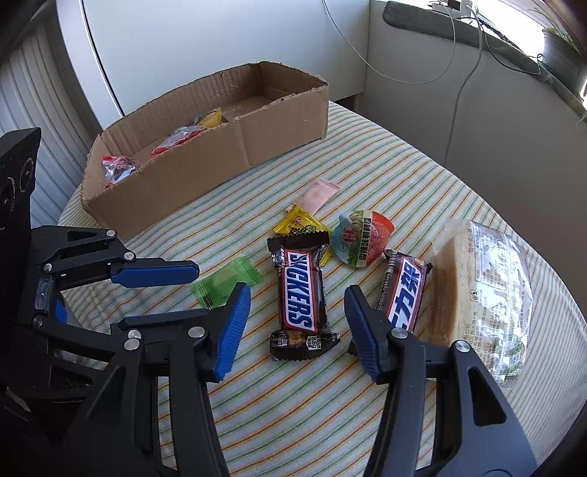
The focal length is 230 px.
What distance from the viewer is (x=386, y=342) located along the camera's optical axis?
0.070 metres

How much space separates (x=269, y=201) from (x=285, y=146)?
0.064 m

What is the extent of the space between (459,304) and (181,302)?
0.588 ft

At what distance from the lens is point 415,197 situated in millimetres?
182

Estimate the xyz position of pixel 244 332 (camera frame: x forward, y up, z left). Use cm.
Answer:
(13.2, -6.5, 3.2)

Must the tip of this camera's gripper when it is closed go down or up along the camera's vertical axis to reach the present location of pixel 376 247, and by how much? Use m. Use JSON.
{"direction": "up", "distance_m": 0.025}

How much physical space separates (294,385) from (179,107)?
0.338 metres

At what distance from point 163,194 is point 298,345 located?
0.504 feet

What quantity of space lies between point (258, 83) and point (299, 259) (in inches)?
11.35

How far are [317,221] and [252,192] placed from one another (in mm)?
67

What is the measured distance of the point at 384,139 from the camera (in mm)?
228

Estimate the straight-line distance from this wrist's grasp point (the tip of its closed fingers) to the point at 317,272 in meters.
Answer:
0.018

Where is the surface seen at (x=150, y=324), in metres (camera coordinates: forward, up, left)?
(0.089, -0.047, 0.072)

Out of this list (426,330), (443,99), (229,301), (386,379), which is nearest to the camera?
(386,379)

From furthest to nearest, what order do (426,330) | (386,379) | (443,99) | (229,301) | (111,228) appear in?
(443,99) > (111,228) > (426,330) > (229,301) > (386,379)

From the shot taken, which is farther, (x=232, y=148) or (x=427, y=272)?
(x=232, y=148)

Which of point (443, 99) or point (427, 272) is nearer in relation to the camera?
point (427, 272)

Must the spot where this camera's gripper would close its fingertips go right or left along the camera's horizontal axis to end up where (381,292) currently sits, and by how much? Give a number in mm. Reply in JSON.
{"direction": "right", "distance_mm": 51}

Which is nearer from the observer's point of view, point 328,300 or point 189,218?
point 328,300

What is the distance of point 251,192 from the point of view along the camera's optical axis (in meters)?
0.196

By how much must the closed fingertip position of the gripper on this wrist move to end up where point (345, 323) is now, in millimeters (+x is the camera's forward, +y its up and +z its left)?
(4, -22, -31)

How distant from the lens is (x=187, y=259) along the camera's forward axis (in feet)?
0.527

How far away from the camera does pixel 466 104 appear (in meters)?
0.338

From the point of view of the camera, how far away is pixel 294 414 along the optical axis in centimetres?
10.1

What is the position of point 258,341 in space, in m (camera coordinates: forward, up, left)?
(0.129, -0.070, 0.023)

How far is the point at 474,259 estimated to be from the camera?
10.1 cm

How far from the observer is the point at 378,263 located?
0.504ft
